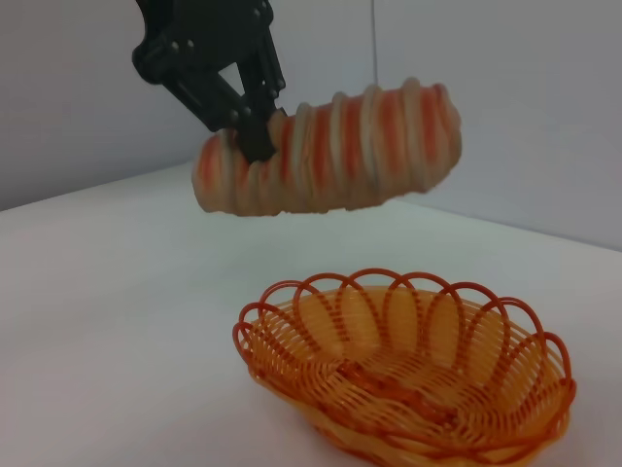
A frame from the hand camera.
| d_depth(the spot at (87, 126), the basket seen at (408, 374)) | 55.4 cm. |
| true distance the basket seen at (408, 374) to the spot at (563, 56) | 29.5 cm. |
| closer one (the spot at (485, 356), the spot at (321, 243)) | The spot at (485, 356). |
